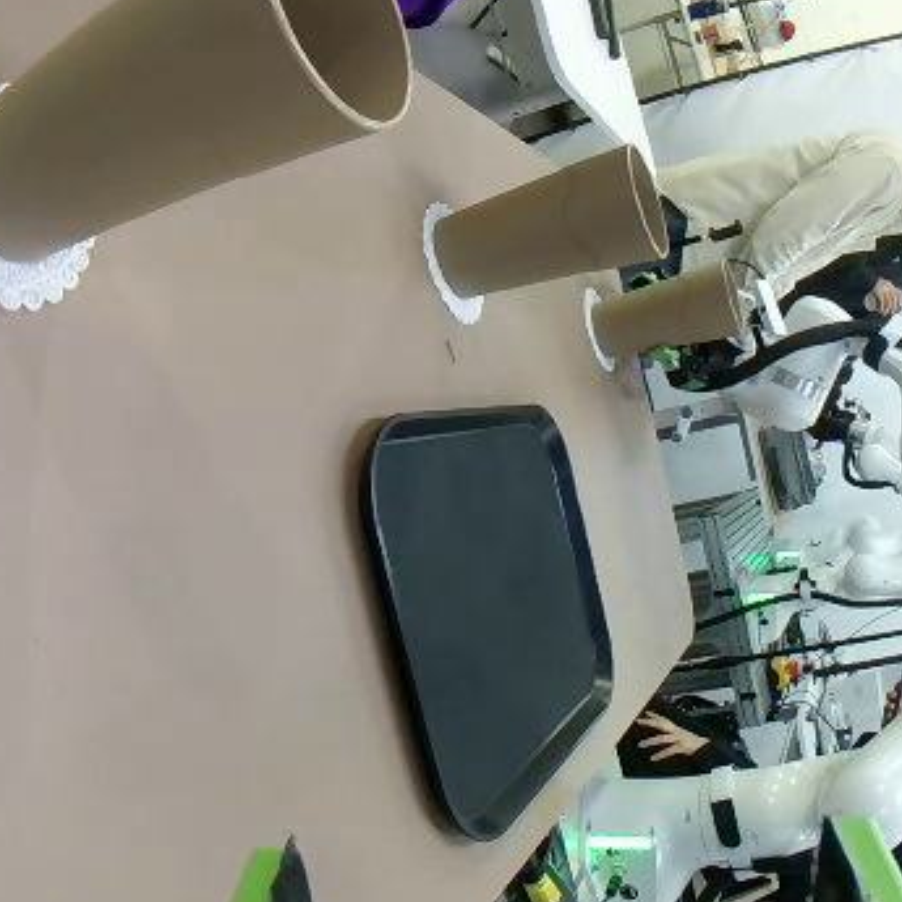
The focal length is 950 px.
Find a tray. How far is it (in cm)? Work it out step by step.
Pixel: (490, 605)
Edges: (447, 412), (533, 797)
Size in the image = sqrt((533 - 447)^2 + (797 - 412)^2) = 394 px
Physical size ≈ 26.6 cm
Depth = focal length * physical size / size in the image = 950 * 26.6 / 394 = 64.1 cm
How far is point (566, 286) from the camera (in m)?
0.966
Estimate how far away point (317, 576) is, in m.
0.466
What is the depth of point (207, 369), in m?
0.408
